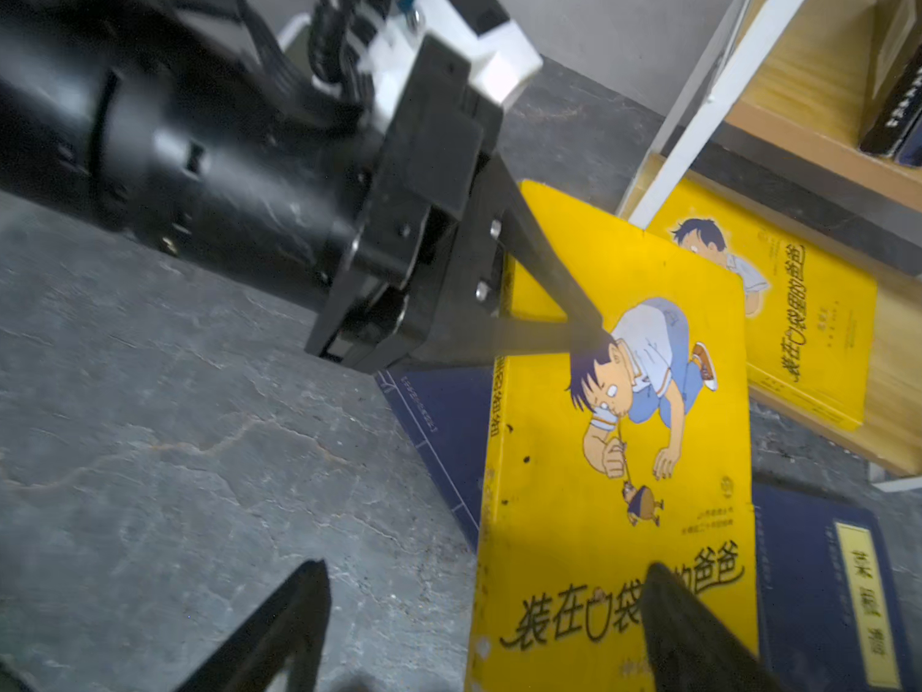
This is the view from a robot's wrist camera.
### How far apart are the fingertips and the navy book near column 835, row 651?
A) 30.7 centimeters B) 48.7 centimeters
A) 30.7 centimeters

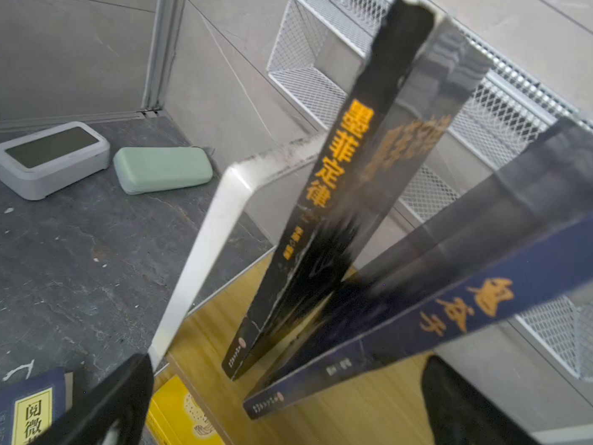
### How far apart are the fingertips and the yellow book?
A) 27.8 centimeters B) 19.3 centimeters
A) 27.8 centimeters

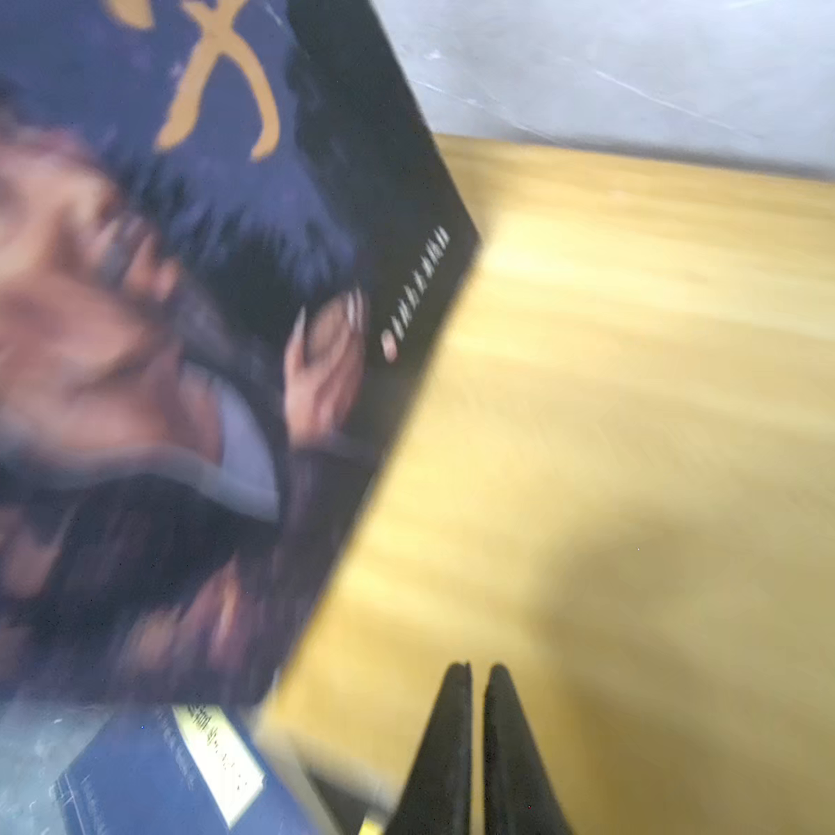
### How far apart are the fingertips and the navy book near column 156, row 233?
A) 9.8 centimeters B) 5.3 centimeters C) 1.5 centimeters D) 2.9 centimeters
A) 9.8 centimeters

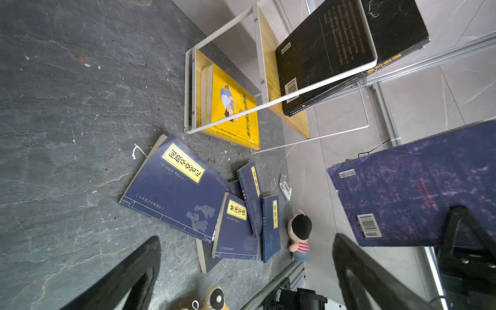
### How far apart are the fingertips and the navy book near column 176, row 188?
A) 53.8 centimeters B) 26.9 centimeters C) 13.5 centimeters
B) 26.9 centimeters

